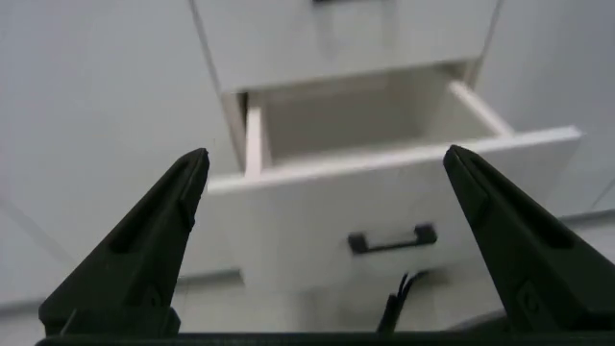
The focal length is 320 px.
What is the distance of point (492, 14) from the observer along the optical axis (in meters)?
0.394

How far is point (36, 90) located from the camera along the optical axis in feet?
1.272

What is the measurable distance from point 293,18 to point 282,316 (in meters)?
0.597

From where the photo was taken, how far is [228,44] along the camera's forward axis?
37.8 cm

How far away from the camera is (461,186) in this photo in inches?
4.74

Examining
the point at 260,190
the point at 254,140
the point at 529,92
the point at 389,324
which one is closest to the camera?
the point at 260,190

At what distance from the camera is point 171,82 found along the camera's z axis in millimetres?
399

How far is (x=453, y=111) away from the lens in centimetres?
46.4

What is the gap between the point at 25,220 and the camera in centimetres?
52.4

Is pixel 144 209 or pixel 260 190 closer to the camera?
pixel 144 209

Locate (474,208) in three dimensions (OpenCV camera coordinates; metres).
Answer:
(0.059, 0.010, 0.111)

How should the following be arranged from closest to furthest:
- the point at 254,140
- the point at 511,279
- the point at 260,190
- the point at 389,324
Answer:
the point at 511,279
the point at 260,190
the point at 254,140
the point at 389,324

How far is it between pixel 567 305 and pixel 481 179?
0.160ft

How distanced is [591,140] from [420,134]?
1.011 ft

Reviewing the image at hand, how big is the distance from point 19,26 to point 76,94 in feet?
0.273

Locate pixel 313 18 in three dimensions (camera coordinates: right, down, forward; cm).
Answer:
(0.8, -18.9, 37.1)

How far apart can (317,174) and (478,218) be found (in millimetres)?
184

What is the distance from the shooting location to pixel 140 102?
1.353 ft

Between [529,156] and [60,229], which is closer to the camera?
[529,156]

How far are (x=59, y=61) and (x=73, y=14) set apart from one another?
0.062m

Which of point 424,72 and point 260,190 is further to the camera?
point 424,72

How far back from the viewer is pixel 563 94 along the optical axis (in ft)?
1.605

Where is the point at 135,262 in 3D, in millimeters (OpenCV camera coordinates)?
(-42, 21, 77)
